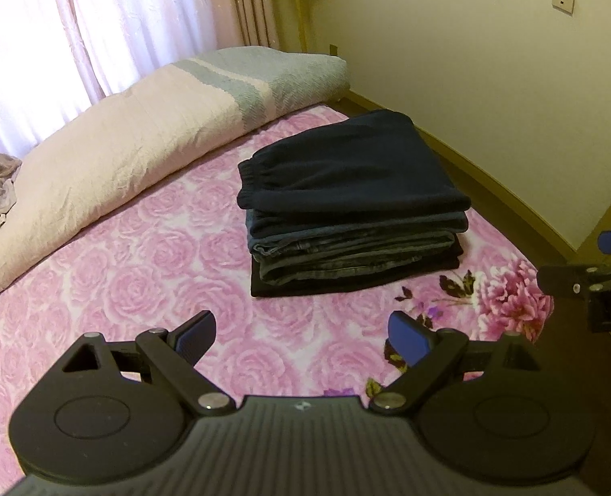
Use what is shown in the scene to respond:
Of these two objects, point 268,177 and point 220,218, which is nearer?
point 268,177

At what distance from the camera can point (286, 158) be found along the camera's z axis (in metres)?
0.428

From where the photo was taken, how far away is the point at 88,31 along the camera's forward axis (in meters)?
0.885

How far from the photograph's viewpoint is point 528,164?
1028mm

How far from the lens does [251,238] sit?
396 mm

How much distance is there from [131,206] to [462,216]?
0.671 metres

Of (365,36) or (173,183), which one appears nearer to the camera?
(173,183)

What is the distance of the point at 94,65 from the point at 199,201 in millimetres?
1257

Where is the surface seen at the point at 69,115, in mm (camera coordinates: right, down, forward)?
(-1240, -687, 1104)

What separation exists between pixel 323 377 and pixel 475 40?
4.447ft

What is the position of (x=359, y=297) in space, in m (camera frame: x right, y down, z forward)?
(0.080, 0.075, 0.445)

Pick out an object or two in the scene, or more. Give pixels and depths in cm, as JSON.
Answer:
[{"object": "pink rose-patterned bed cover", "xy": [147, 275], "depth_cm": 52.3}]

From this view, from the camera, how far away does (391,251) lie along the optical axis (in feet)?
1.362

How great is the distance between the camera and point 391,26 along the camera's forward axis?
1193 mm

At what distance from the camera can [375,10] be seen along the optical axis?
3.906 ft

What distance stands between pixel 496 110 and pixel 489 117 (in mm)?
50

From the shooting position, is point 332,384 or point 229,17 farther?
point 229,17

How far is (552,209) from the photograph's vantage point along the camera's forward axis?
1015mm
